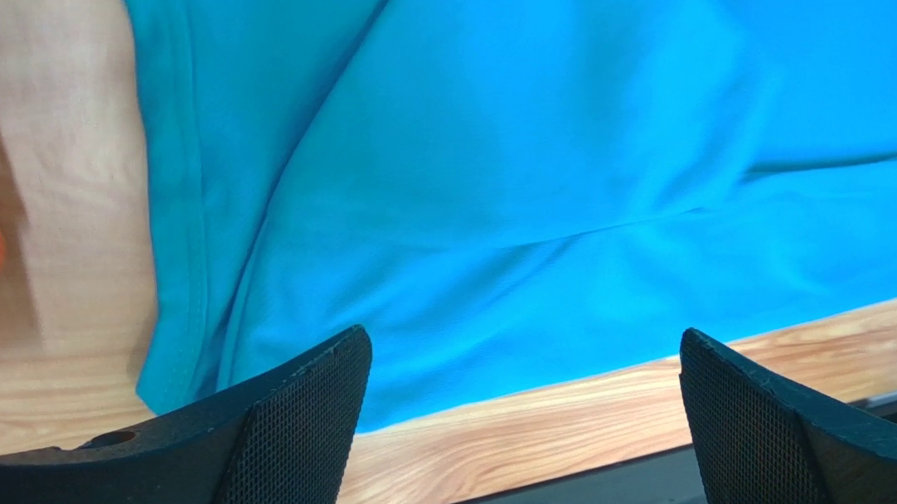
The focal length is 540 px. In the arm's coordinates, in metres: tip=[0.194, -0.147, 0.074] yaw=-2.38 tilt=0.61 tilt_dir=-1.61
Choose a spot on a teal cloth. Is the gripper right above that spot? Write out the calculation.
Teal cloth: at (524, 164)
Where the gripper would land: (445, 245)
Gap right in the image ≈ 0.033 m
Gap up in the image ≈ 0.027 m
Image right, in the arm's axes = (cos(yaw), sin(yaw)) = (cos(-2.38), sin(-2.38)) = (-0.724, -0.690)
Image up, in the arm's axes = (-sin(yaw), cos(yaw)) = (0.690, -0.724)
Move = gap right × image right + gap up × image up = 0.033 × (-0.724, -0.690) + 0.027 × (0.690, -0.724) = (-0.005, -0.042) m
New position = tip + move = (0.194, -0.147) + (-0.005, -0.042) = (0.189, -0.189) m
Distance to move = √((-0.005)² + (-0.042)²) = 0.042 m
Lined up (within 0.02 m)? 0.042 ≥ 0.02, so no
